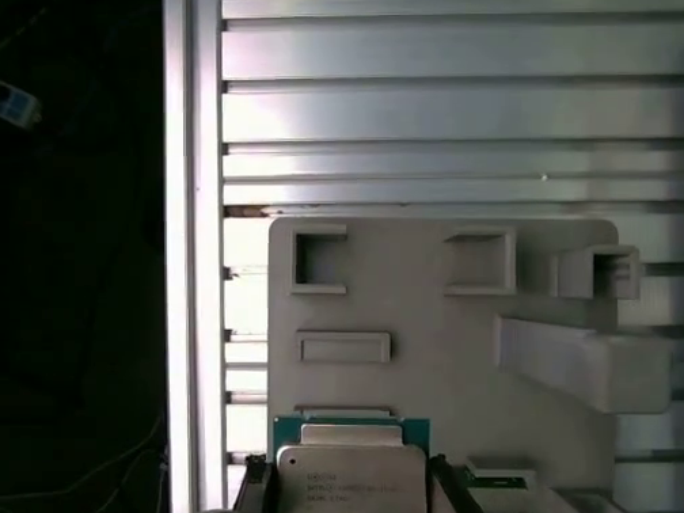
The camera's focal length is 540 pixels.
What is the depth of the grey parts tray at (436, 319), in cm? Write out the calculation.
True size ≈ 15.0 cm
Edges: (467, 460), (469, 220)
Size in the image = √((469 - 467)² + (460 - 220)²) = 240 px
Depth = focal length × true size / size in the image = 540 × 15.0 / 240 = 33.8 cm
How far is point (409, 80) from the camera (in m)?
0.341
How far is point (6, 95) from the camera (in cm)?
117.1
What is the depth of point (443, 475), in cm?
14.3
